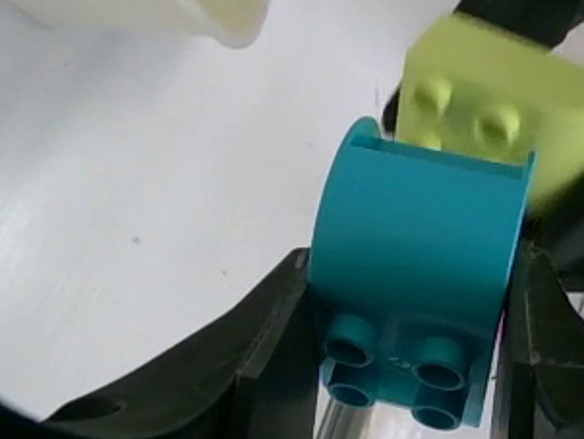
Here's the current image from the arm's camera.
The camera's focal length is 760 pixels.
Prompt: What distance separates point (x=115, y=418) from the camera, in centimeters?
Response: Approximately 7.2 centimeters

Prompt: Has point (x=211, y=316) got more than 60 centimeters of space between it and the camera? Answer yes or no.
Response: No

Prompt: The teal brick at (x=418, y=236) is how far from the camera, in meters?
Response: Approximately 0.118 meters

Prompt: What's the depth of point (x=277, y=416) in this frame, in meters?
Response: Approximately 0.103 meters

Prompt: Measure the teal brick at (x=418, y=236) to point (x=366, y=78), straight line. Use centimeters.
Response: Approximately 40.1 centimeters

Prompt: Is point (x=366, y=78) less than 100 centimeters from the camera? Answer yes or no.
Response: Yes

